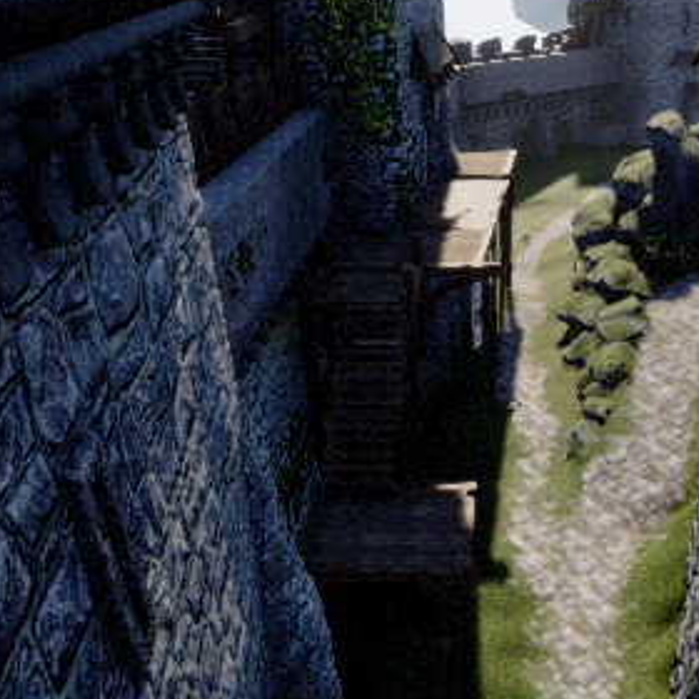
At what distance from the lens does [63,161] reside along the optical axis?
240 inches

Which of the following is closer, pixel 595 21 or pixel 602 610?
pixel 602 610

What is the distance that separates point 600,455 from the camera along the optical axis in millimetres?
24627

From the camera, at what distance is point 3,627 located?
4.06 m

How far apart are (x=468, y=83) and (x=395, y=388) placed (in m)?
46.8

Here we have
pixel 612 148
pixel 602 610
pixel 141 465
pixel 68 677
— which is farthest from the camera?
pixel 612 148

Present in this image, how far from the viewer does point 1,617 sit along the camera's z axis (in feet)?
13.3

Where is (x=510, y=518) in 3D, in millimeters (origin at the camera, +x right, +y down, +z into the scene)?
(4826, 5055, 23032)

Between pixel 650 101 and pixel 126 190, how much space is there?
69000 millimetres

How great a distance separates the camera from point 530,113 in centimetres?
6731

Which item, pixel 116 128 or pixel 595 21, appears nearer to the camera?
pixel 116 128

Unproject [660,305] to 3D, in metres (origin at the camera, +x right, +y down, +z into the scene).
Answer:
(12.23, -1.57, 31.31)

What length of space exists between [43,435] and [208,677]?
428cm

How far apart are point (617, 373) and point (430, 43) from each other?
13541mm

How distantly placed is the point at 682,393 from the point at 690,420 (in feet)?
6.18

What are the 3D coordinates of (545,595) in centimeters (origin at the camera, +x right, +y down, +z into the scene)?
(518, 647, 1986)

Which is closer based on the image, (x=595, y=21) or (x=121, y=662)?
(x=121, y=662)

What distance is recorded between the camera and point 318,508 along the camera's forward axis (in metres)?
19.2

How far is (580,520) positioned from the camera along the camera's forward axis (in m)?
22.5

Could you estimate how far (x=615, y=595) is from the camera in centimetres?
1947

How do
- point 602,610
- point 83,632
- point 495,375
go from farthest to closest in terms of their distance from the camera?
point 495,375
point 602,610
point 83,632

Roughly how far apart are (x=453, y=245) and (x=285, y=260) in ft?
25.3

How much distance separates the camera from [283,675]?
12.6 metres
